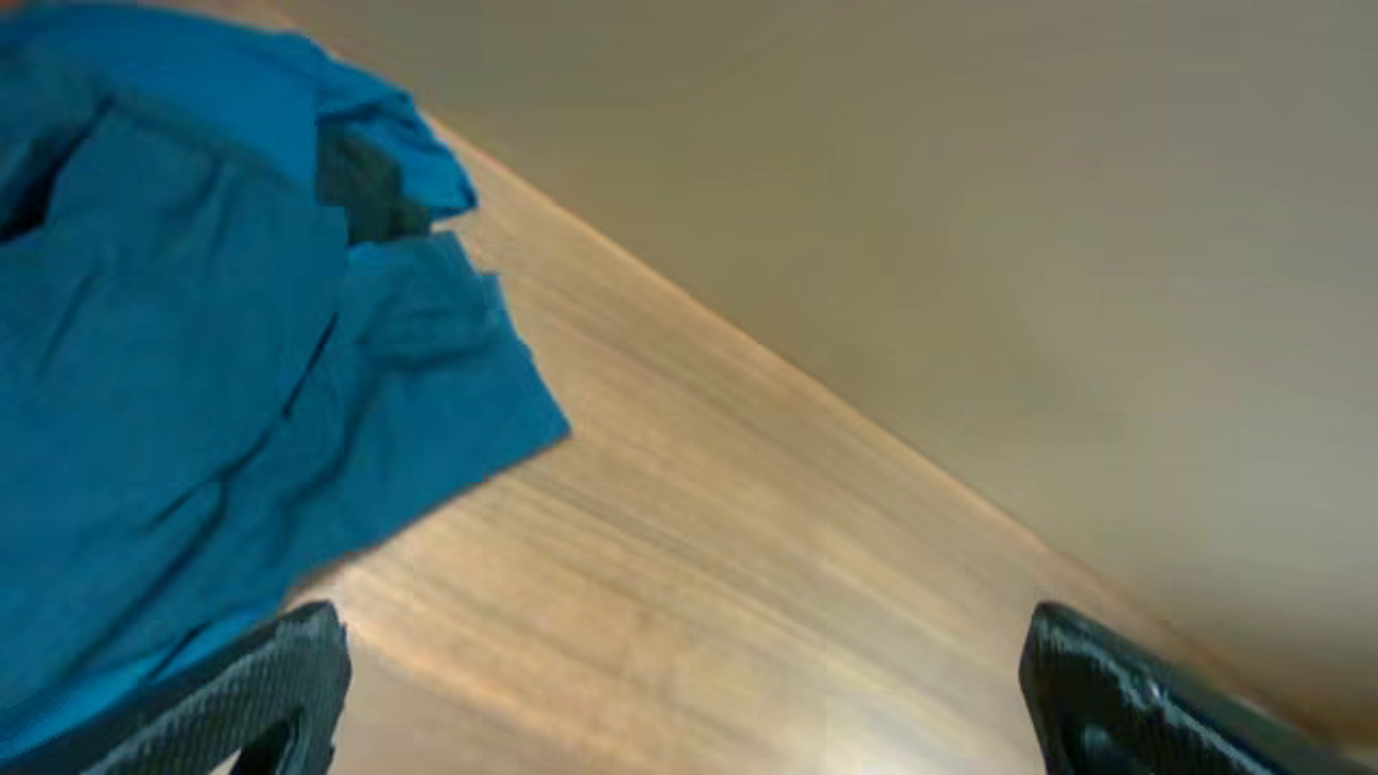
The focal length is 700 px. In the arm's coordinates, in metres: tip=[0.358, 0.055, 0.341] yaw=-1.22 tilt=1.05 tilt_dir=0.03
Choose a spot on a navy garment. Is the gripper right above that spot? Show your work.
Navy garment: at (270, 386)
Going straight down, the gripper lands at: (356, 738)
Gap right in the image: about -0.088 m
Gap up in the image: about 0.171 m
Image right, in the arm's axes = (cos(yaw), sin(yaw)) = (cos(-1.22), sin(-1.22)) = (0.344, -0.939)
Image up, in the arm's axes = (-sin(yaw), cos(yaw)) = (0.939, 0.344)
Move = gap right * image right + gap up * image up = -0.088 * (0.344, -0.939) + 0.171 * (0.939, 0.344) = (0.130, 0.141) m
Goal = tip + move = (0.358, 0.055) + (0.130, 0.141) = (0.488, 0.196) m
Length of the move = sqrt(0.130^2 + 0.141^2) = 0.192 m
Lined up (within 0.02 m)? 0.192 >= 0.02, so no
